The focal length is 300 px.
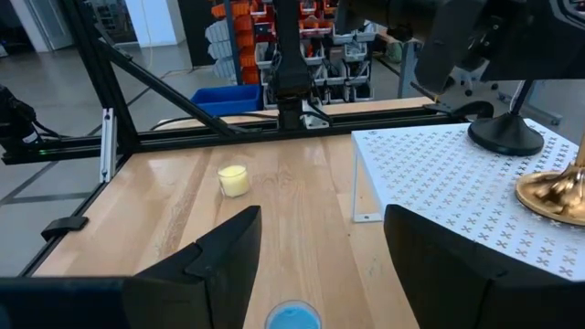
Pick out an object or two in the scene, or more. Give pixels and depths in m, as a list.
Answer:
- black holder (501,135): 0.293 m

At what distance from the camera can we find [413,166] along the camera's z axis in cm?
28.9

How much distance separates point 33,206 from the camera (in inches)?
79.57

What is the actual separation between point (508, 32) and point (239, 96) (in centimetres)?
239.8

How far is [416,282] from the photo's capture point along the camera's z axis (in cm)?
8.4

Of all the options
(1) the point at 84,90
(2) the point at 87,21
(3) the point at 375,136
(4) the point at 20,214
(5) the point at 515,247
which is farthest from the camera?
(1) the point at 84,90

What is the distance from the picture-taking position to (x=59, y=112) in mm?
3086

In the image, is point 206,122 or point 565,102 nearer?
point 206,122

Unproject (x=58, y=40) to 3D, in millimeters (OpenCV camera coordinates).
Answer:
(-4078, -2192, 5103)

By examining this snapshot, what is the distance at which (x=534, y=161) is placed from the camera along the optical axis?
0.281 metres

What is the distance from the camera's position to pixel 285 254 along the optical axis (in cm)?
38.5

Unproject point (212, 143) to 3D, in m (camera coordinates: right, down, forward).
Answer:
(-0.181, -0.053, 0.664)

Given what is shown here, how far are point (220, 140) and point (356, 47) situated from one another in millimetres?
1883

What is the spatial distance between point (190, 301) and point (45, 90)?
4988 mm

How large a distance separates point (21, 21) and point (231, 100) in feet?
16.402

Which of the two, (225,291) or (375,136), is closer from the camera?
(225,291)

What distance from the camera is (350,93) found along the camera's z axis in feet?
7.822

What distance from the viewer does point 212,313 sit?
0.061 m
